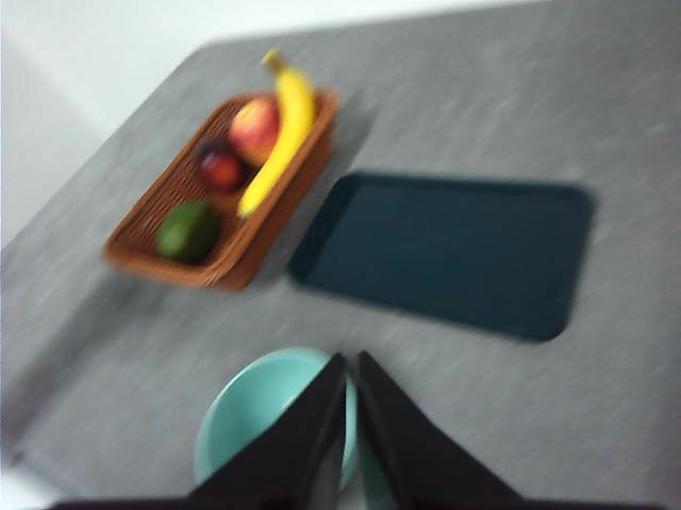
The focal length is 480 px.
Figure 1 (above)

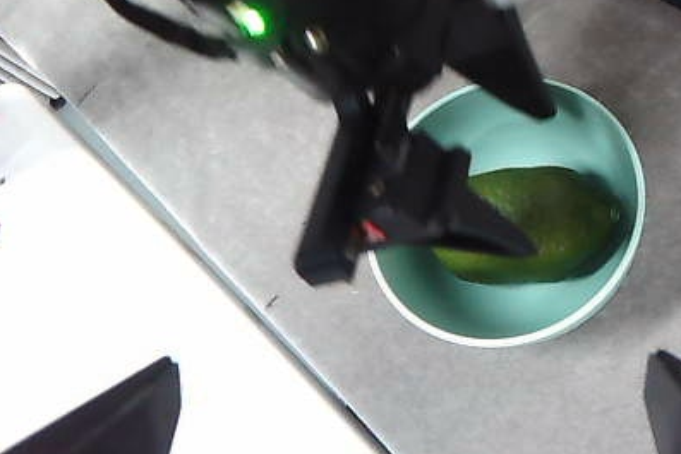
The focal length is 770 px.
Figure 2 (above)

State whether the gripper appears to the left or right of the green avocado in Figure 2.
Left
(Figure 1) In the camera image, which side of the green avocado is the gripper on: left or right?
Right
